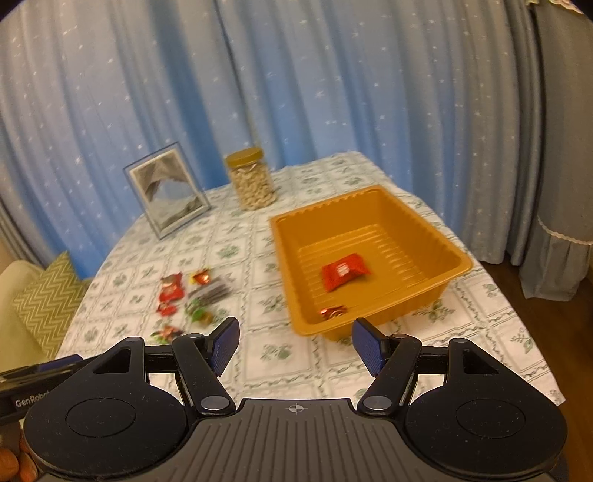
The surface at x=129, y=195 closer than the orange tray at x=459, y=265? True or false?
false
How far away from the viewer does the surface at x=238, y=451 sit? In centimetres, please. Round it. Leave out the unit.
4
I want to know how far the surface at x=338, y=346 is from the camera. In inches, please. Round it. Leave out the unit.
12
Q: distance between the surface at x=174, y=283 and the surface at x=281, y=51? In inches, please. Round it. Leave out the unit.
31
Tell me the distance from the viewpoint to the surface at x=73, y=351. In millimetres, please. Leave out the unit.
408
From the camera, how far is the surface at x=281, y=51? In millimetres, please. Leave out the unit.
735
